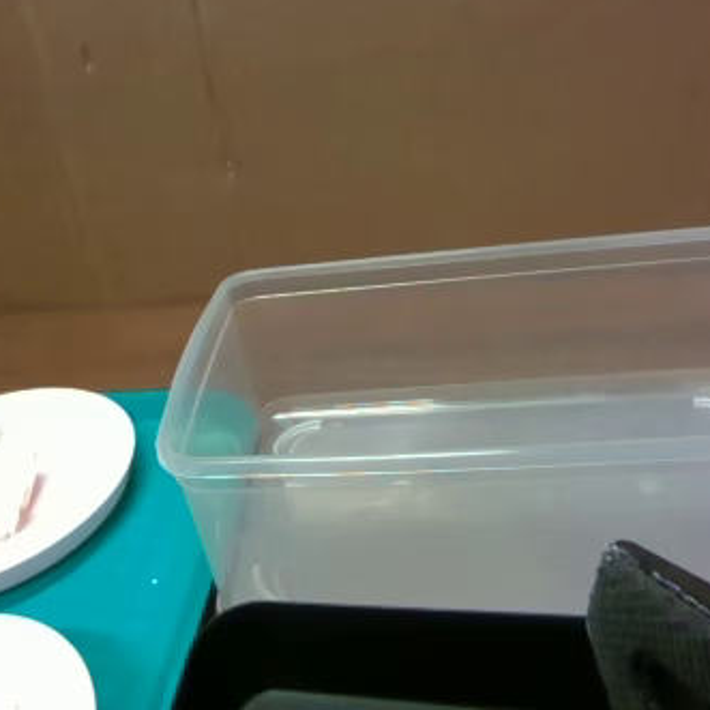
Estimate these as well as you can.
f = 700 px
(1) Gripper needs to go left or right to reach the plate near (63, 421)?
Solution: Left
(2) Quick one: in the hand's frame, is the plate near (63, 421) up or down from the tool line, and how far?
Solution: Down: 18.8 cm
